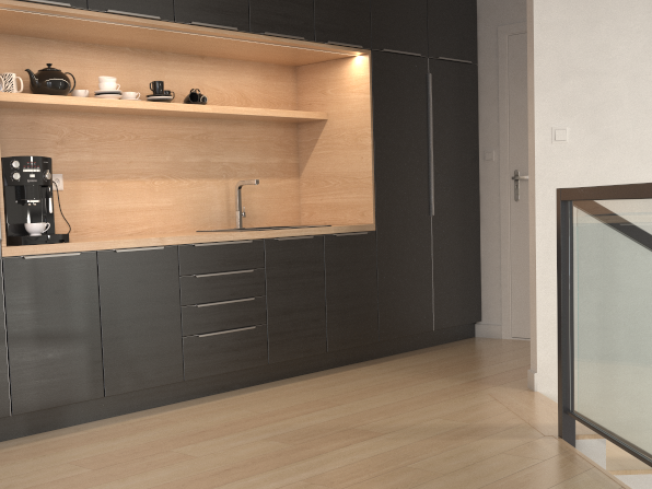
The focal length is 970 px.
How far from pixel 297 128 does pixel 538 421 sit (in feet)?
9.25

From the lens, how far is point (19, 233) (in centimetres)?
427

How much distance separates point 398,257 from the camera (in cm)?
622

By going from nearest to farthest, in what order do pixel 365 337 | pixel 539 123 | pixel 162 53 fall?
1. pixel 539 123
2. pixel 162 53
3. pixel 365 337

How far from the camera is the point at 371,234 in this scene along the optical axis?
601 cm

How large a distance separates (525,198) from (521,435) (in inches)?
117

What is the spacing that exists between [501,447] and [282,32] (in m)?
2.67

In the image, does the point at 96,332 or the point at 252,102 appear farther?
the point at 252,102

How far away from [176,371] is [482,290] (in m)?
2.88

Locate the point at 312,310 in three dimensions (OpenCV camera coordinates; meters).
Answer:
(-0.08, 0.38, 5.59)

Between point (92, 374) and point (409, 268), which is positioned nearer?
point (92, 374)

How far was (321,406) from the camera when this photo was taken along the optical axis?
470 centimetres

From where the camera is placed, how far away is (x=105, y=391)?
446 cm

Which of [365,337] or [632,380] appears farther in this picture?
[365,337]

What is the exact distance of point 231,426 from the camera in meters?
4.31

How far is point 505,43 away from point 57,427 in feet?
13.4

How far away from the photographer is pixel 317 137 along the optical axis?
20.6ft

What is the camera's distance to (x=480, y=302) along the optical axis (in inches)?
275

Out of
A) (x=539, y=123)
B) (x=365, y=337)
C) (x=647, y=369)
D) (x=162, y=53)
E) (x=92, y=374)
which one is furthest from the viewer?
(x=365, y=337)

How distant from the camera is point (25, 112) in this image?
481cm

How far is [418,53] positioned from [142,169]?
6.72 feet

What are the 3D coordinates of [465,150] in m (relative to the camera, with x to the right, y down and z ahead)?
(0.94, -0.64, 6.81)

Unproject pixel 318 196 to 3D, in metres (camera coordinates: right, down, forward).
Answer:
(-0.05, -0.31, 6.30)
